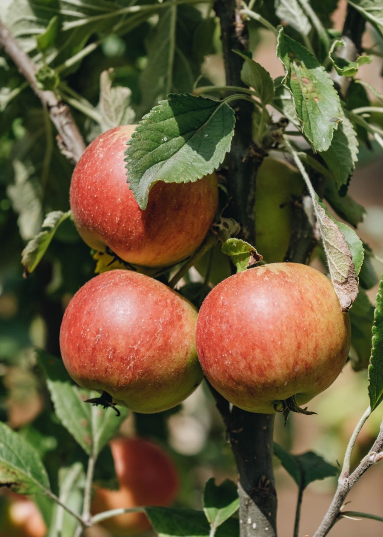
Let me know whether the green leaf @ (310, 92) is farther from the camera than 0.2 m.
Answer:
yep
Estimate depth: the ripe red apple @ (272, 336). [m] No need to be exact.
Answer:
The camera is separated from the ripe red apple @ (272, 336) by 0.39 m.
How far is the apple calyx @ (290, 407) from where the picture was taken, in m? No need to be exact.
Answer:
The depth of the apple calyx @ (290, 407) is 0.41 m.
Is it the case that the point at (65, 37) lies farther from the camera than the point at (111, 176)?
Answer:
yep
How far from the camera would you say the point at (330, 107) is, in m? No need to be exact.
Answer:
Looking through the camera, the point at (330, 107) is about 0.42 m away.
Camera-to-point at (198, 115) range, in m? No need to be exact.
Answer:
Looking through the camera, the point at (198, 115) is about 0.43 m away.
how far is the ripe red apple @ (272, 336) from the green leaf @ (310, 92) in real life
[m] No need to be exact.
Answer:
The straight-line distance between the green leaf @ (310, 92) and the ripe red apple @ (272, 336) is 0.12 m.
